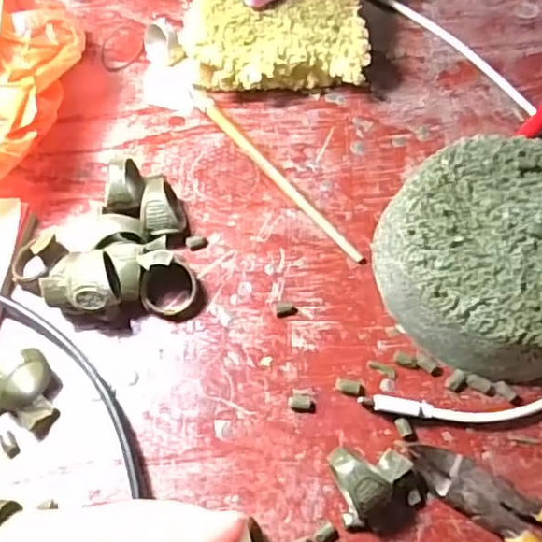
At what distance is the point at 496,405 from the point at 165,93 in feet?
0.777

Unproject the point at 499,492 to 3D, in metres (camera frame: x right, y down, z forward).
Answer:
(0.092, 0.089, 0.258)

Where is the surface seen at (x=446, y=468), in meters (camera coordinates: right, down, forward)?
(0.074, 0.083, 0.268)

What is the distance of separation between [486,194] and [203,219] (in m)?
0.137

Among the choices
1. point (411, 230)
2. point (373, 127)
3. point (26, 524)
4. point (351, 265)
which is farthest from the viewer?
point (373, 127)

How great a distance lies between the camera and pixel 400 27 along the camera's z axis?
1.240 feet

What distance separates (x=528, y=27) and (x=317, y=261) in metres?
0.213

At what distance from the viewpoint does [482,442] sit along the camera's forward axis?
0.277 meters

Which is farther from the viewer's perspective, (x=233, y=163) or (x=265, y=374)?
(x=233, y=163)

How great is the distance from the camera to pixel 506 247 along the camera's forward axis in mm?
267

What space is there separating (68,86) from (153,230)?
119 mm

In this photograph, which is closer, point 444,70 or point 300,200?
point 300,200

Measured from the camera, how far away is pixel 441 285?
26.4cm

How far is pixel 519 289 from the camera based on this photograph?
10.29 inches

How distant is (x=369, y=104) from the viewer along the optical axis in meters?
0.354

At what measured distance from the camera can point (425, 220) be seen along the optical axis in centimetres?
27.5

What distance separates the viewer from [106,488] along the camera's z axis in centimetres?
26.5

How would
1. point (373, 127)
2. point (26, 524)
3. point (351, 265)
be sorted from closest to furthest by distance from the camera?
point (26, 524) < point (351, 265) < point (373, 127)

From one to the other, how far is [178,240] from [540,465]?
0.193 meters

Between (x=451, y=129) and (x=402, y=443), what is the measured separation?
177 millimetres

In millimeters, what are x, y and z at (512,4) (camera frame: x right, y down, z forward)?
(154, -171, 393)

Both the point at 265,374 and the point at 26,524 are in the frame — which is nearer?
the point at 26,524

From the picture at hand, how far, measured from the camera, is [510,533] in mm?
255
